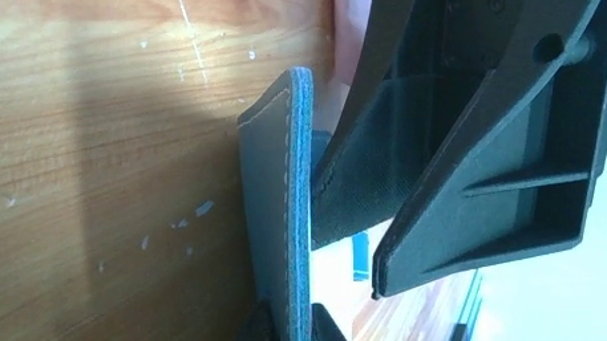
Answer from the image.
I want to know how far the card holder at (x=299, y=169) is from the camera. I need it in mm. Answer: 93 mm
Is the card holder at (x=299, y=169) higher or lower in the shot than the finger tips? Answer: higher
